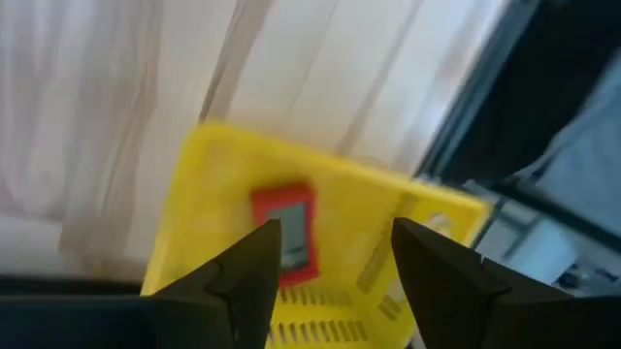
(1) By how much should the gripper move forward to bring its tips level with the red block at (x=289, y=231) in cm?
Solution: Close to 6.4 centimeters.
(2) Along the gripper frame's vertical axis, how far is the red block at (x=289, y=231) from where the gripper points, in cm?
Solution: Move the gripper 3.6 centimeters down.
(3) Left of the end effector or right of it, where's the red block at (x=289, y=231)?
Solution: Left, I think.
